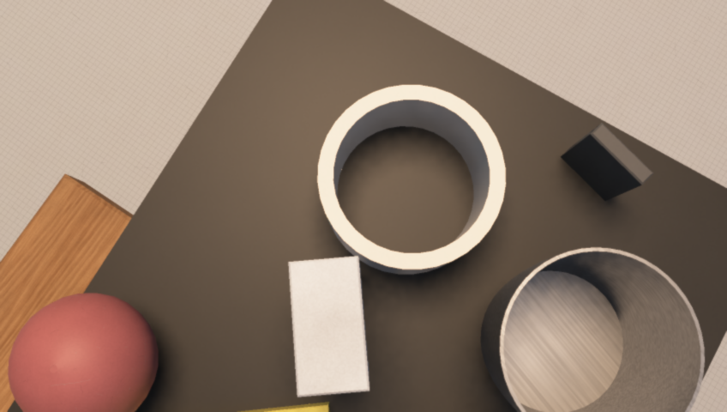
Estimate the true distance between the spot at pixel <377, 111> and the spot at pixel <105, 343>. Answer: about 7 inches
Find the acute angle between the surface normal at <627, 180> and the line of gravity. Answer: about 90°
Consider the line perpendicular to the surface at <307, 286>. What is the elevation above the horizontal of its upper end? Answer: about 90°
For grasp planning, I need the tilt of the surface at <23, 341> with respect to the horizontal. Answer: about 42°
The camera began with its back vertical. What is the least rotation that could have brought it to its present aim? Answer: about 81°
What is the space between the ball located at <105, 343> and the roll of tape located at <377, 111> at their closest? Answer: about 4 inches
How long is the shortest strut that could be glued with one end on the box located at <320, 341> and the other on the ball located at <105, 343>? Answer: about 3 inches
